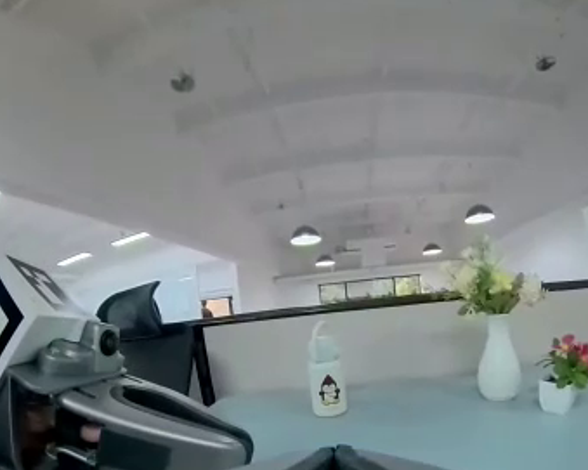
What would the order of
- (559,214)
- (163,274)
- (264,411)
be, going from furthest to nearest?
(163,274), (559,214), (264,411)

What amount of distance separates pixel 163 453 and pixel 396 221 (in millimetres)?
5887

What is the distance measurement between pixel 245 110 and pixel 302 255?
3.372m

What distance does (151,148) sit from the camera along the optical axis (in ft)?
10.598

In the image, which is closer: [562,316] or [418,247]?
[562,316]

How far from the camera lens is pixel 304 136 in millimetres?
3944

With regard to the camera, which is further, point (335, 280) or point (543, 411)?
point (335, 280)

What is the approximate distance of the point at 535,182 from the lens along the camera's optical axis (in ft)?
11.263

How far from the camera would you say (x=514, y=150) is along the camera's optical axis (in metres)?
3.705

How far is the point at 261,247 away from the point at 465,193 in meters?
4.437

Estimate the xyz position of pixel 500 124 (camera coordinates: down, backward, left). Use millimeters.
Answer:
(-1906, -3326, -2959)

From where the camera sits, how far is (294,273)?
596.6 cm

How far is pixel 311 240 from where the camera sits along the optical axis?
14.480 feet

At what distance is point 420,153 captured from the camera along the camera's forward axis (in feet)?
13.512

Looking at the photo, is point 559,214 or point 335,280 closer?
point 559,214

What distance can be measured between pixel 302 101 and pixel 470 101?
222.1 centimetres

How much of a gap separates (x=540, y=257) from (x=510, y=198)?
4.136 feet

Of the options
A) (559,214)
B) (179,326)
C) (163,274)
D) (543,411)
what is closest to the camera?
(543,411)

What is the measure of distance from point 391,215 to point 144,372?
5446mm

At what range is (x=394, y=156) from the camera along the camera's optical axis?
13.847ft

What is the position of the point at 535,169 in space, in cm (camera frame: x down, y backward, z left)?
(-140.3, -341.6, -384.5)

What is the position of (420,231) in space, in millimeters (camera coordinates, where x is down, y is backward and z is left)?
(-190, -5635, -2840)

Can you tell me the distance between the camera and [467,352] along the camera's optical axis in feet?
2.053
